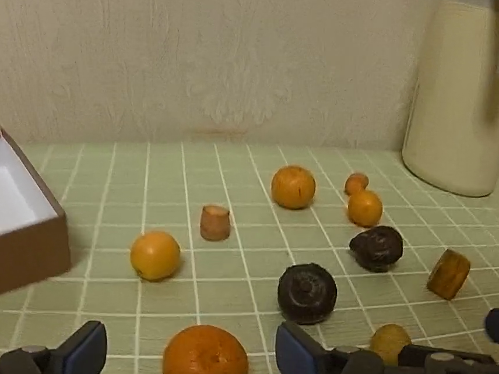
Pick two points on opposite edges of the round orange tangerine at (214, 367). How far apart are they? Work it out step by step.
Real size ~ 4.2 cm
Edge pixels: (162, 367), (248, 367)
Apparent size = 248 - 162 = 86 px
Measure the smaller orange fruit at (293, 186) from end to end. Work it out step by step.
Real size ~ 4.0 cm
Edge pixels: (293, 165), (293, 209)
Apparent size = 209 - 165 = 44 px
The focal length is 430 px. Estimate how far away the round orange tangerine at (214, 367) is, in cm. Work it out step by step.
Distance from the camera = focal length * real size / apparent size = 430 * 4.2 / 86 = 21.0 cm
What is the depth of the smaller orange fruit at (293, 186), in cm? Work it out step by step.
Distance from the camera = focal length * real size / apparent size = 430 * 4.0 / 44 = 39.1 cm
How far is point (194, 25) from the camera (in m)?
0.46
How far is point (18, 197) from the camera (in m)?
0.39
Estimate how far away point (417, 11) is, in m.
0.46
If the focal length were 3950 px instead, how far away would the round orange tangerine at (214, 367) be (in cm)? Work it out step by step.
Distance from the camera = focal length * real size / apparent size = 3950 * 4.2 / 86 = 192.9 cm
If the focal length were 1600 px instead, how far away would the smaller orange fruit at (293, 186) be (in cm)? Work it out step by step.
Distance from the camera = focal length * real size / apparent size = 1600 * 4.0 / 44 = 145.5 cm
